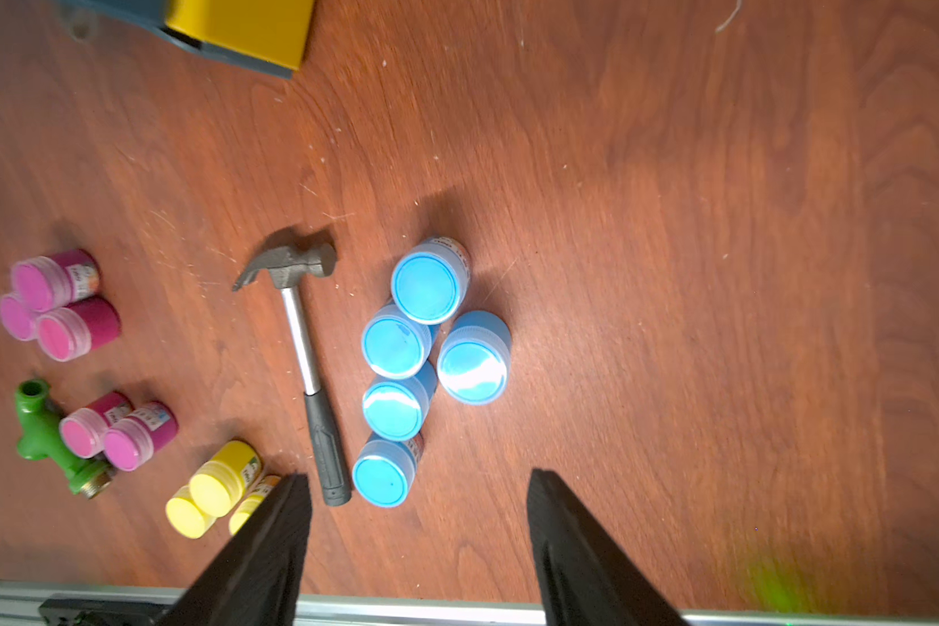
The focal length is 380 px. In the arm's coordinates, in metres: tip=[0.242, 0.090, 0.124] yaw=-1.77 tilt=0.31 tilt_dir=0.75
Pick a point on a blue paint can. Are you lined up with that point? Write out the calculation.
Blue paint can: at (476, 352)
Going straight down, the gripper lands at: (469, 350)
Error right in the image ≈ 0.003 m
Error up in the image ≈ 0.000 m
Image right, in the arm's axes = (cos(yaw), sin(yaw)) = (cos(-1.77), sin(-1.77)) = (-0.198, -0.980)
Image up, in the arm's axes = (-sin(yaw), cos(yaw)) = (0.980, -0.198)
Move = error right · image right + error up · image up = 0.003 · (-0.198, -0.980) + 0.000 · (0.980, -0.198) = (-0.001, -0.003) m
Target = tip + move = (0.242, 0.090) + (-0.001, -0.003) = (0.241, 0.087) m
Length of the move = √((-0.001)² + (-0.003)²) = 0.003 m
Lined up (within 0.02 m)? 0.003 < 0.02, so yes
